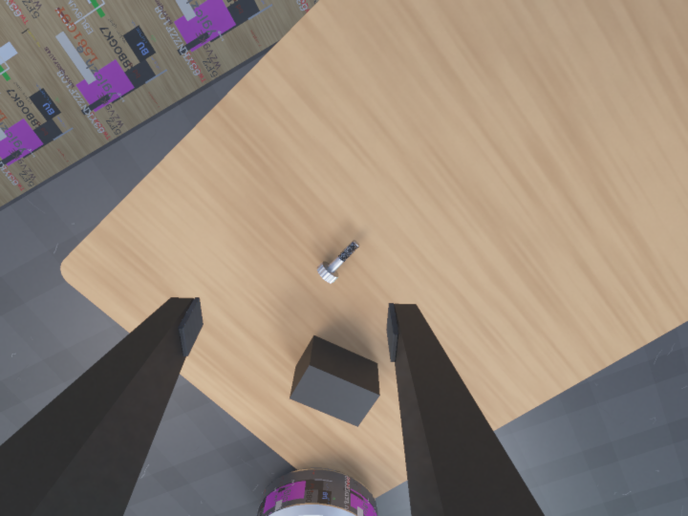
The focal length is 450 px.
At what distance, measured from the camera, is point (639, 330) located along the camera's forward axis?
0.855 feet

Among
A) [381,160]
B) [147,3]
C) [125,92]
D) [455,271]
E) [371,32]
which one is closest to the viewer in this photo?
[371,32]

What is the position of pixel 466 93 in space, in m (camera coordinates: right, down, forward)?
(0.057, -0.077, 0.210)

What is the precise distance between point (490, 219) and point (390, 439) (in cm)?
16.0

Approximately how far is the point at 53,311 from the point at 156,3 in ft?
2.525

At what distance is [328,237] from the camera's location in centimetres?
24.1

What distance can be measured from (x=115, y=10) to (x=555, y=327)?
3.058 feet

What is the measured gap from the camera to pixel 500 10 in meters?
0.196

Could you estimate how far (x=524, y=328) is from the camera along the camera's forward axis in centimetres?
26.2

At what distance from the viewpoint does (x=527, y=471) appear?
1.012 feet

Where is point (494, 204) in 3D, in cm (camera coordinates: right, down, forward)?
(7.7, -2.7, 23.2)

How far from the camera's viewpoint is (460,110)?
214 millimetres

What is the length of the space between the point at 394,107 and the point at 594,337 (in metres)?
0.177

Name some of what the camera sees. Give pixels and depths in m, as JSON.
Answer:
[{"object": "block", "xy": [335, 381], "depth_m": 0.245}, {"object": "bolt", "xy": [336, 263], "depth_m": 0.238}]

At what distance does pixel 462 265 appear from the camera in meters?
0.246

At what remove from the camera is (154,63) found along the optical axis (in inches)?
34.17

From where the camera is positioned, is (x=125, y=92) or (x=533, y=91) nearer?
(x=533, y=91)

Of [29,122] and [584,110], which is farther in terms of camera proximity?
[29,122]
